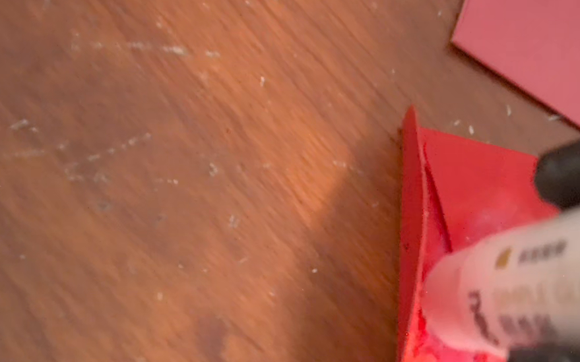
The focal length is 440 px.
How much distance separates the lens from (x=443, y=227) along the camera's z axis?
0.363 feet

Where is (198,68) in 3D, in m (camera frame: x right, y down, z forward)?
(-0.020, -0.023, 0.119)

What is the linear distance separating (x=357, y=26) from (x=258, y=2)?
25 millimetres

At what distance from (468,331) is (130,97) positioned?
0.089 m

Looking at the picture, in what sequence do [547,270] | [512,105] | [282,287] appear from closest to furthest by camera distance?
1. [547,270]
2. [282,287]
3. [512,105]

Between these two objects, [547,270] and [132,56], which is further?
[132,56]

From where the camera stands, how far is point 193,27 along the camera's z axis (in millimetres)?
122

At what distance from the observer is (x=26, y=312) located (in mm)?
98

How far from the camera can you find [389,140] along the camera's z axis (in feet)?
0.391

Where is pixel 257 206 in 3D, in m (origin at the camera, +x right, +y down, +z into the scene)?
(-0.007, 0.006, 0.109)

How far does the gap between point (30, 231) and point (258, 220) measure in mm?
44

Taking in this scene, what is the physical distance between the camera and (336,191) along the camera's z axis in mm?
113

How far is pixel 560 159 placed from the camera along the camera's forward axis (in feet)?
0.219

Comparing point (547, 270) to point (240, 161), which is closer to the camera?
point (547, 270)

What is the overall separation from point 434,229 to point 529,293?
0.150 feet

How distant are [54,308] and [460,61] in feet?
0.379

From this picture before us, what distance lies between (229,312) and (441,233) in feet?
0.180

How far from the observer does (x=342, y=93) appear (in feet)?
0.399

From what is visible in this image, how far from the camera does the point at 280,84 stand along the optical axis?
0.120 metres

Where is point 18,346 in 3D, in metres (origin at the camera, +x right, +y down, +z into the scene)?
(-0.051, 0.031, 0.096)

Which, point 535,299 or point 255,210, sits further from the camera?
point 255,210

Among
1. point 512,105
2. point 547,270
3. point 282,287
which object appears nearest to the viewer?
point 547,270

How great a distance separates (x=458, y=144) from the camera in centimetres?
11.9
